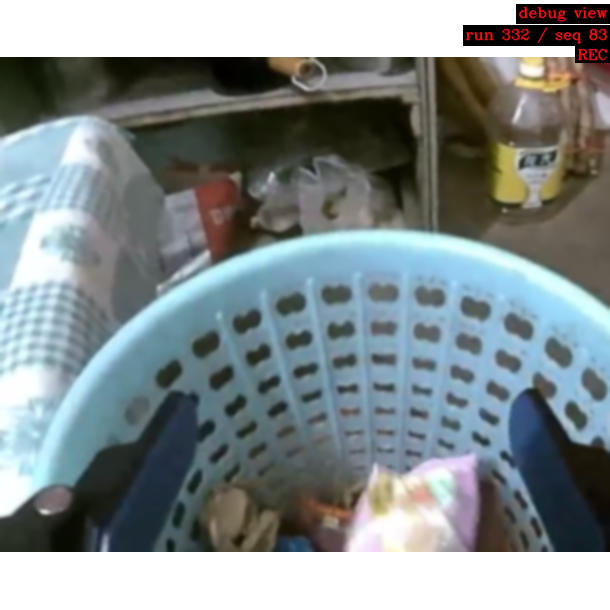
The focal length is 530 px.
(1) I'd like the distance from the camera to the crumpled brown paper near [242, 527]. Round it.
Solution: 28cm
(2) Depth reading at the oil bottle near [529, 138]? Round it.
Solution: 90cm
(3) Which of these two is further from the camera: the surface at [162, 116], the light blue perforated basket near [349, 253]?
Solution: the surface at [162, 116]
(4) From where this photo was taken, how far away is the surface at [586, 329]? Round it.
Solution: 20cm
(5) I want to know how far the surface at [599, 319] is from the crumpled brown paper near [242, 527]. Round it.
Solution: 21cm
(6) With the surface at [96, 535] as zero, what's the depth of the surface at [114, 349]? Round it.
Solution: 14cm
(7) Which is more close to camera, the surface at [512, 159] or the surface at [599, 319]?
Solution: the surface at [599, 319]
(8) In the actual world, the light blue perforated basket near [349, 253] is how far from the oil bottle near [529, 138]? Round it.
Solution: 81cm
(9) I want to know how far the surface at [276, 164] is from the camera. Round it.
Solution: 95cm
